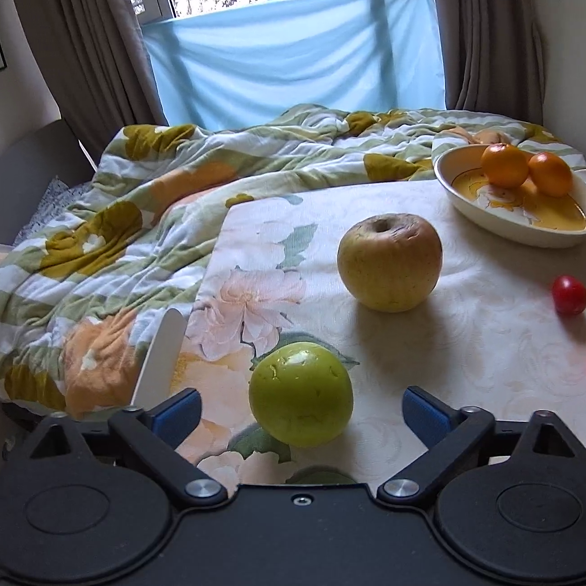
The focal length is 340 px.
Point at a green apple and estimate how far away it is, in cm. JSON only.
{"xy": [301, 392], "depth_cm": 15.4}
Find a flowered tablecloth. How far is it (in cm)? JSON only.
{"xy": [460, 315], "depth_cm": 22.0}
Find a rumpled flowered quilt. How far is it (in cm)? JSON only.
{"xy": [113, 235], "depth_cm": 78.8}
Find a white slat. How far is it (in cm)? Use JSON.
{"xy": [163, 355], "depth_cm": 21.2}
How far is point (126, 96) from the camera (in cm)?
106.1
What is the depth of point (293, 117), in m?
1.098
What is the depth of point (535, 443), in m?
0.070
